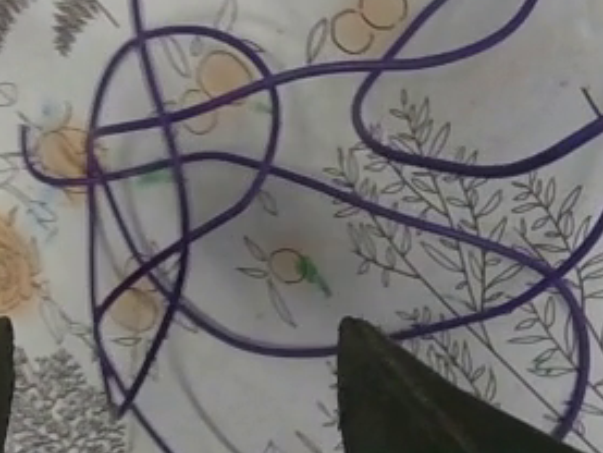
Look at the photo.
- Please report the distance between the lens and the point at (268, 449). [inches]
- Close to 8.0 in.
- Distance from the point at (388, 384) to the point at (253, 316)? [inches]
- Close to 3.4 in.
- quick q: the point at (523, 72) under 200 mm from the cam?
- yes
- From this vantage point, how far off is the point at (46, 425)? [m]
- 0.222 m.
